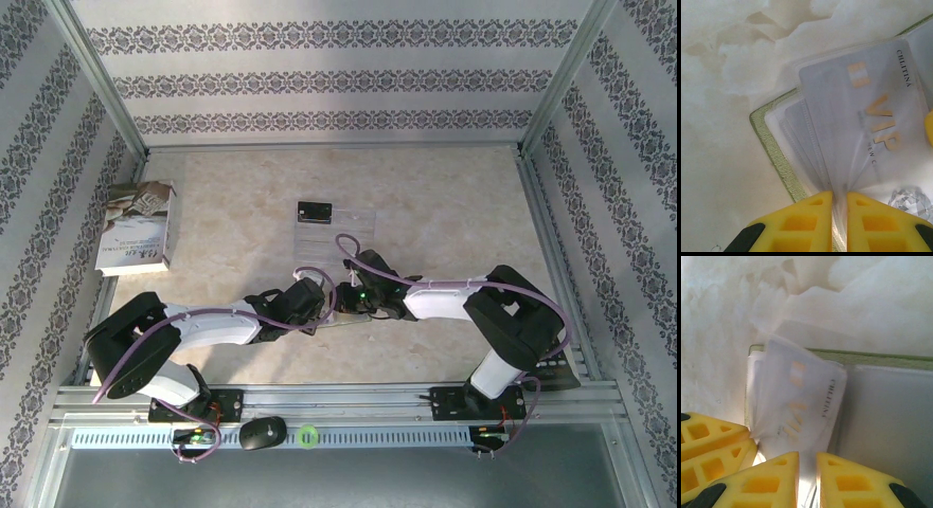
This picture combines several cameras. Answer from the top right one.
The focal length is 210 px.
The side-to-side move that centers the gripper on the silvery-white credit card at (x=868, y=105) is 13 millimetres right.
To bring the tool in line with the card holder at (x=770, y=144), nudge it left.
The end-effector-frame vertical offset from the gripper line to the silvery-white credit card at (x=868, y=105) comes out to 39 millimetres up.
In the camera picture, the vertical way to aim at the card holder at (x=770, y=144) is up.
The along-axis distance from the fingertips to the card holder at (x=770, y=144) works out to 22 millimetres.
